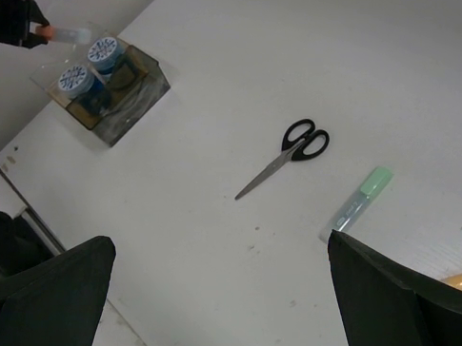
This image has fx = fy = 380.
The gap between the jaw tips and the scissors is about 40 centimeters.
